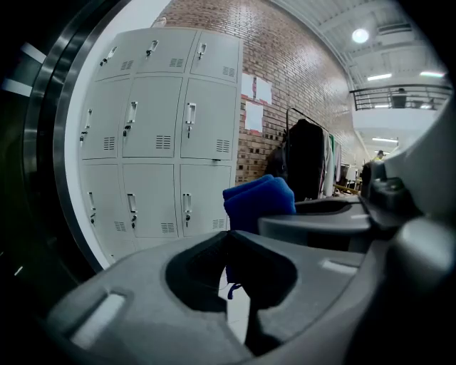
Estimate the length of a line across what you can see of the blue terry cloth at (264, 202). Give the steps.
True span ≈ 7.4 cm
Edge pixels: (229, 216), (292, 192)
Span in pixels = √((292 − 229)² + (216 − 192)²) = 67 px
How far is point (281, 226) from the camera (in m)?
0.078
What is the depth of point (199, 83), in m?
0.426
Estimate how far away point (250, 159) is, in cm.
108.1
